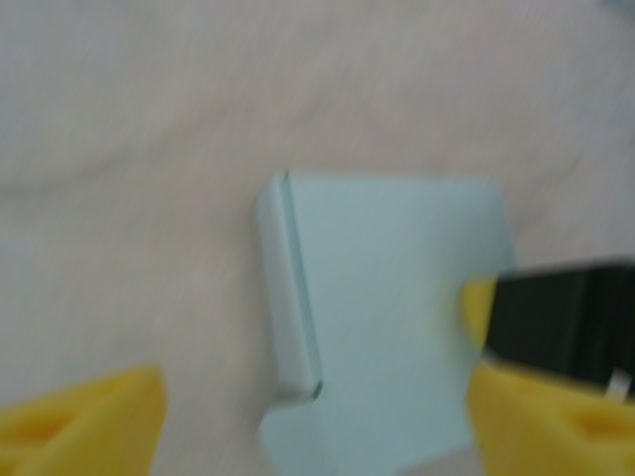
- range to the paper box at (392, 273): 201 millimetres
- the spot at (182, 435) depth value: 179 millimetres
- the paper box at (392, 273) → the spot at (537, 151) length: 249 millimetres
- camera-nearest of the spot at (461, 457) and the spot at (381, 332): The spot at (381, 332)
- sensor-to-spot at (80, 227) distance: 184 millimetres
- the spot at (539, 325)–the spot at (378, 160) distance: 152 millimetres
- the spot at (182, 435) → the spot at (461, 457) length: 169 millimetres
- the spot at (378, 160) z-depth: 273 millimetres
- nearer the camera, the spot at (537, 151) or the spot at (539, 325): The spot at (539, 325)
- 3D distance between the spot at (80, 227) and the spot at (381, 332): 153 millimetres
